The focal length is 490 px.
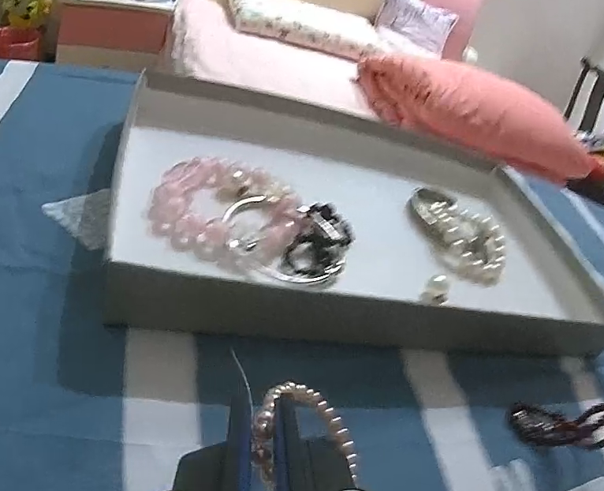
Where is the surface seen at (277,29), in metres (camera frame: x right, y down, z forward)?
(-0.080, -0.814, 1.700)

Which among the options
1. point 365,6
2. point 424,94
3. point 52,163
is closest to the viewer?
point 52,163

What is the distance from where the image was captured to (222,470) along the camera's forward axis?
3.37 inches

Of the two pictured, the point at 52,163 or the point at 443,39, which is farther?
the point at 443,39

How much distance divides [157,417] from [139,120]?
221mm

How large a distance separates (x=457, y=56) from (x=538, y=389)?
8.035ft

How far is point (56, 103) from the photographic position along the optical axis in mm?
308

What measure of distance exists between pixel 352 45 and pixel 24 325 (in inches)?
73.15

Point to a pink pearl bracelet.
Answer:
(318, 406)

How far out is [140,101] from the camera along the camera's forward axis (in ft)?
1.031

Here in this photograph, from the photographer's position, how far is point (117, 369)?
0.169m

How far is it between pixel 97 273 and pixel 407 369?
15.1 centimetres

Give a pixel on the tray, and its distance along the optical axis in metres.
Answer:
[379, 230], 0.312 metres

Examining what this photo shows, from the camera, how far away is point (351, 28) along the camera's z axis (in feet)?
6.218

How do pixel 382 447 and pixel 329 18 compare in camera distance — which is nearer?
pixel 382 447

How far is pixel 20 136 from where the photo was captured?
0.864ft

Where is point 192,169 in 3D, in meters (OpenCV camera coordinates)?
(-0.063, -0.045, 0.276)

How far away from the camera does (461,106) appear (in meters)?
1.241

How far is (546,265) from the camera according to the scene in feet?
1.169
